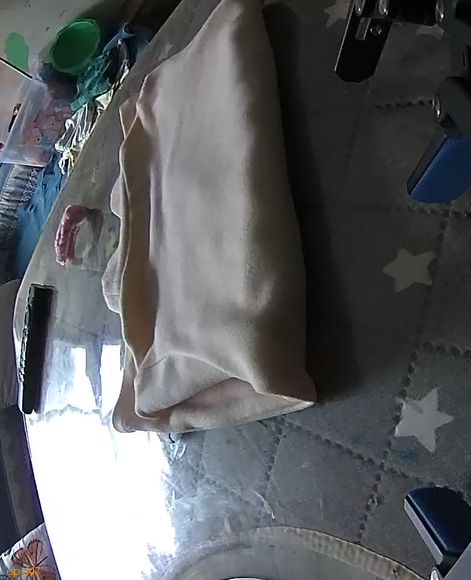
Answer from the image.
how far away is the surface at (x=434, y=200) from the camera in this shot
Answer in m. About 0.132 metres
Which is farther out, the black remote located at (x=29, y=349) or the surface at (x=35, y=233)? The surface at (x=35, y=233)
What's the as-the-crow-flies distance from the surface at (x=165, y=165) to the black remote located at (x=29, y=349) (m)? About 0.347 metres
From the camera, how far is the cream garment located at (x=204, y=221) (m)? About 0.234 metres
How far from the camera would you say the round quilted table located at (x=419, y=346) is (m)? About 0.155 metres
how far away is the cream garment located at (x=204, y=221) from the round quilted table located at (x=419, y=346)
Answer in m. About 0.129 metres
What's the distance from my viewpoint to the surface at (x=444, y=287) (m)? About 0.151 metres
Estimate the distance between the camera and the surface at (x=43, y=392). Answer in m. About 0.488 metres
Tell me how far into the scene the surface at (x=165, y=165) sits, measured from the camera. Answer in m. About 0.285 metres
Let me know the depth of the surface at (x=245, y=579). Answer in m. About 0.205 metres
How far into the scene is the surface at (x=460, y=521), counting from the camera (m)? About 0.097 metres
